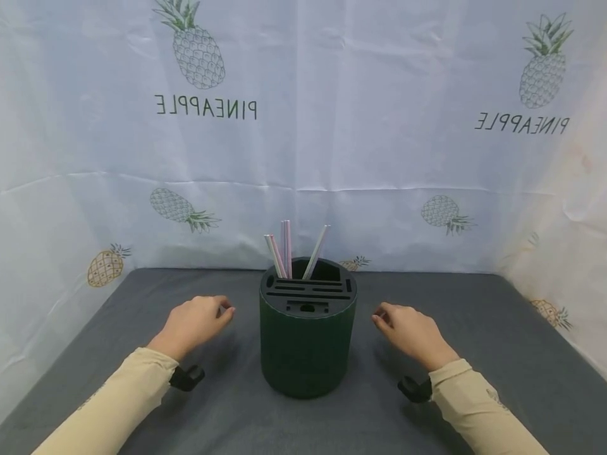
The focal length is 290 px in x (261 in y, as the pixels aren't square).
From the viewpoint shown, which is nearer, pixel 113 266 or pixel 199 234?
pixel 199 234

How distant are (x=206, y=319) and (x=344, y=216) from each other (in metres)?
0.375

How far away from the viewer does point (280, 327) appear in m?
0.459

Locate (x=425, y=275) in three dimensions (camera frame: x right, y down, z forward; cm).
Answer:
(34.3, 15.2, 81.2)

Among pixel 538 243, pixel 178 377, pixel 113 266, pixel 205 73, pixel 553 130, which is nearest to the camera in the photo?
pixel 178 377

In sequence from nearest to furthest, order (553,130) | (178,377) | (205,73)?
(178,377)
(205,73)
(553,130)

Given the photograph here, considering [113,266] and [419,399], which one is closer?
[419,399]

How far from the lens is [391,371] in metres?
0.536

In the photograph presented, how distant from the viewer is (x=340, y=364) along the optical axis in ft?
1.615

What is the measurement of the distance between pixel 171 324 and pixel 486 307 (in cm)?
68.5

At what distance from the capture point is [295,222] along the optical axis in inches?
25.23

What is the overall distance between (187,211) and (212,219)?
0.057 m

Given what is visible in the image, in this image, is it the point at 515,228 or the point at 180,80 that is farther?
the point at 515,228

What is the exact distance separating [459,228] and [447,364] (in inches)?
16.90

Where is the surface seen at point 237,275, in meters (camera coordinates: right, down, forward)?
(-0.170, 0.137, 0.757)

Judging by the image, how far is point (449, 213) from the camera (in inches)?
27.34

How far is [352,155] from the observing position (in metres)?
0.576

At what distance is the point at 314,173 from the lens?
58.1 cm

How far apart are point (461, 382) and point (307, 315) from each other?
225 mm

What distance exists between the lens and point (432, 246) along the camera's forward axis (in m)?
0.755

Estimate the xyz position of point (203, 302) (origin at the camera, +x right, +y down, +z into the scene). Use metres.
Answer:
(-0.161, 0.134, 0.475)

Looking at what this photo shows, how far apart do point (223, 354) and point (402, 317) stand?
339 millimetres

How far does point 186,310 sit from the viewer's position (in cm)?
45.4
